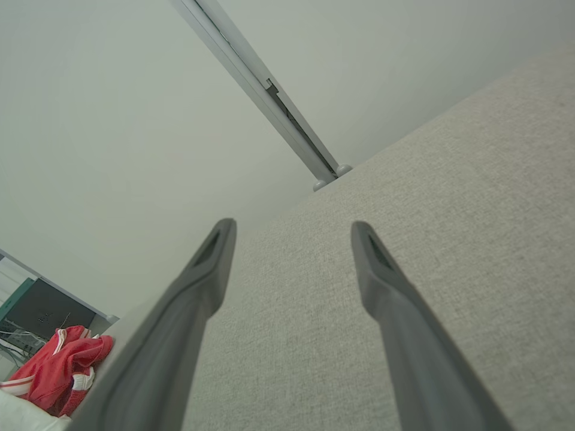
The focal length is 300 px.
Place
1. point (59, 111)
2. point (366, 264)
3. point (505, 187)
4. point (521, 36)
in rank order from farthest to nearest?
point (59, 111)
point (521, 36)
point (505, 187)
point (366, 264)

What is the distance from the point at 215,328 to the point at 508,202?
0.301 meters

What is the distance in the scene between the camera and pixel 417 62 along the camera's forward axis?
0.561 metres

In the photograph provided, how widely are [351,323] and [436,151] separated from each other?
7.98 inches

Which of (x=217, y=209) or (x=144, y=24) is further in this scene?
(x=217, y=209)

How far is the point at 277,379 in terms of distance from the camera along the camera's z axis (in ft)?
0.744

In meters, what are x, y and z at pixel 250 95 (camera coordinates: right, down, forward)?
(-0.079, -0.256, 0.621)

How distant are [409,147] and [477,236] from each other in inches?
7.23

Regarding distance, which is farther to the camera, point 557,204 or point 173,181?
point 173,181

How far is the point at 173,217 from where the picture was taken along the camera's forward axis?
2.701ft

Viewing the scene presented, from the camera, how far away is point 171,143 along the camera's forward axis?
0.695m

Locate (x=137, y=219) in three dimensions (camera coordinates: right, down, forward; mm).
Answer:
(-423, 10, 834)

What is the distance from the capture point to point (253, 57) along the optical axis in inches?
22.81

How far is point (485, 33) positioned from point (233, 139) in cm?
54.6

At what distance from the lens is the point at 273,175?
2.384ft

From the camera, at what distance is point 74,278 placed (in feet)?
3.299

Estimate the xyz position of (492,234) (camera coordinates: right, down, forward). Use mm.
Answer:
(140, 13, 193)

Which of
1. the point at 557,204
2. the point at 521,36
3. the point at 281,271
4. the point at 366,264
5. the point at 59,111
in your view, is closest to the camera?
the point at 366,264

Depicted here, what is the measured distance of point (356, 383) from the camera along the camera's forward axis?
0.185m

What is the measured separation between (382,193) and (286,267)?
5.19 inches

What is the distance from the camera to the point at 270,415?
0.685 ft

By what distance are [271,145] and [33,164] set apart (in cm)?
62.2

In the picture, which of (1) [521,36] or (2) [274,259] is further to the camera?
(1) [521,36]
